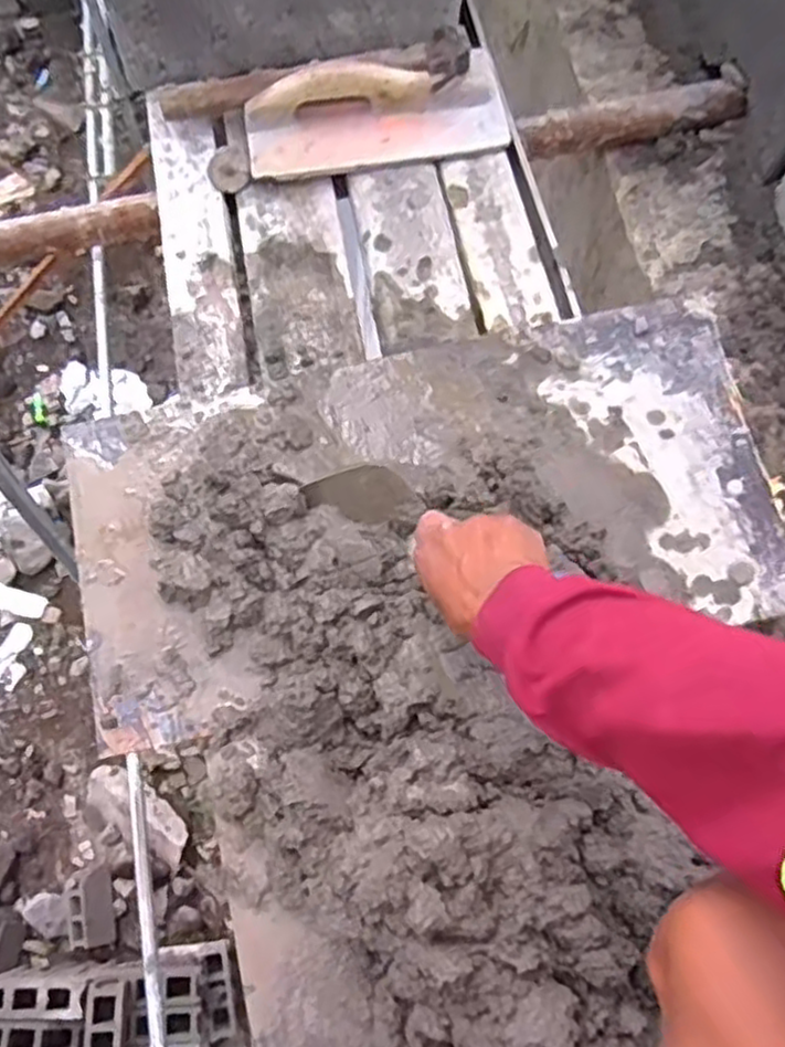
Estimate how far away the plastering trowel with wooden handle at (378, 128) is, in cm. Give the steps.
Endpoints: (249, 157), (501, 96)
Physical span ≈ 30.0 cm
Span in pixels = √((501 - 249)² + (157 - 96)²) = 259 px
Focal length ≈ 790 px
Depth = focal length · physical span / span in pixels = 790 · 30.0 / 259 = 91.5 cm
